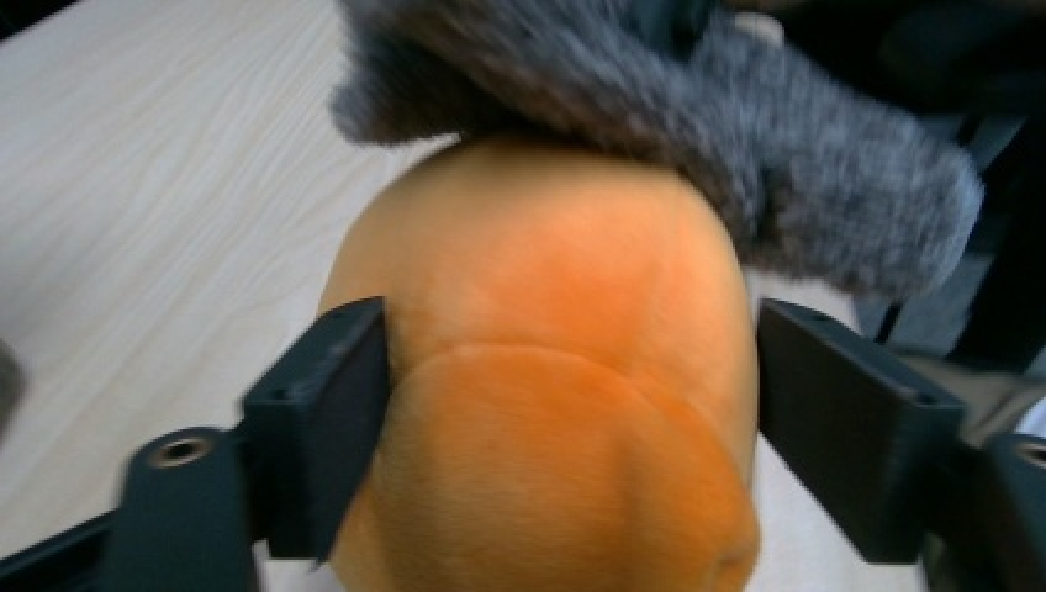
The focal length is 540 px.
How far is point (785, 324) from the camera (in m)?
0.091
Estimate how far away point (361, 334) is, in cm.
7.9
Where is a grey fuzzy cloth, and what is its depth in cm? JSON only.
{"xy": [844, 193], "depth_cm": 11.7}
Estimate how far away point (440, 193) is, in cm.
9.6
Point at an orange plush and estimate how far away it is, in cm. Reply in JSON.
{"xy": [543, 252], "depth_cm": 8.3}
